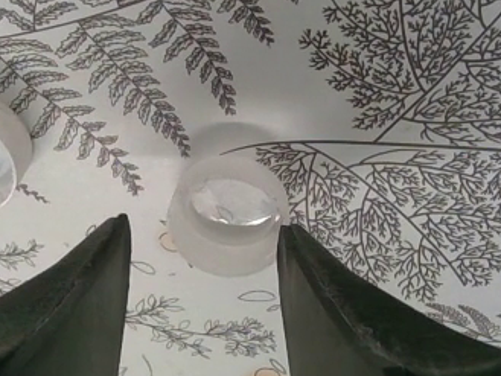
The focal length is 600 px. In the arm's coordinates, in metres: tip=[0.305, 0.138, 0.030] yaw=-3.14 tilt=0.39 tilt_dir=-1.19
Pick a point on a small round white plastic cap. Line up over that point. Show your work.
Small round white plastic cap: at (226, 218)
Spot straight below the gripper: (214, 190)
Gap right in the picture ≈ 0.003 m
Gap up in the picture ≈ -0.009 m
Picture right, in the arm's axes = (cos(yaw), sin(yaw)) = (cos(-3.14), sin(-3.14)) = (-1.000, -0.002)
Picture up, in the arm's axes = (-sin(yaw), cos(yaw)) = (0.002, -1.000)
Move = gap right · picture right + gap up · picture up = 0.003 · (-1.000, -0.002) + (-0.009) · (0.002, -1.000) = (-0.003, 0.009) m
Goal = tip + move = (0.305, 0.138) + (-0.003, 0.009) = (0.302, 0.147) m
Distance to move = √((-0.003)² + 0.009²) = 0.009 m
Lined up to begin with (within 0.02 m)? 0.009 < 0.02, so yes
